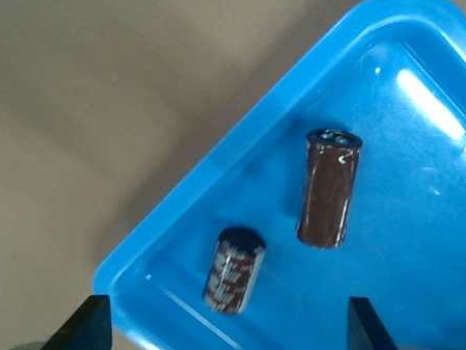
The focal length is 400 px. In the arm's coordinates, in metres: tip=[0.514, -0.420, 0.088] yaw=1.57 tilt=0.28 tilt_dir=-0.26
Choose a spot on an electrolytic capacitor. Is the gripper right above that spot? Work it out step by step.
Electrolytic capacitor: pixel (241, 247)
Where the gripper would land: (248, 214)
Offset right in the picture ≈ -0.002 m
Offset up in the picture ≈ -0.010 m
Picture right, in the arm's axes = (cos(yaw), sin(yaw)) = (cos(1.57), sin(1.57)) = (0.001, 1.000)
Picture up, in the arm's axes = (-sin(yaw), cos(yaw)) = (-1.000, 0.001)
Move = offset right * picture right + offset up * picture up = -0.002 * (0.001, 1.000) + (-0.010) * (-1.000, 0.001) = (0.010, -0.002) m
New position = tip + move = (0.514, -0.420) + (0.010, -0.002) = (0.524, -0.422) m
Distance to move = sqrt(0.010^2 + (-0.002)^2) = 0.010 m
Lined up (within 0.02 m)? 0.010 < 0.02, so yes
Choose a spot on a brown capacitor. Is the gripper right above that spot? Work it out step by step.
Brown capacitor: pixel (332, 149)
Where the gripper would land: (248, 214)
Offset right in the picture ≈ 0.046 m
Offset up in the picture ≈ 0.052 m
Picture right, in the arm's axes = (cos(yaw), sin(yaw)) = (cos(1.57), sin(1.57)) = (0.001, 1.000)
Picture up, in the arm's axes = (-sin(yaw), cos(yaw)) = (-1.000, 0.001)
Move = offset right * picture right + offset up * picture up = 0.046 * (0.001, 1.000) + 0.052 * (-1.000, 0.001) = (-0.052, 0.046) m
New position = tip + move = (0.514, -0.420) + (-0.052, 0.046) = (0.462, -0.374) m
Distance to move = sqrt((-0.052)^2 + 0.046^2) = 0.069 m
Lined up (within 0.02 m)? 0.069 >= 0.02, so no
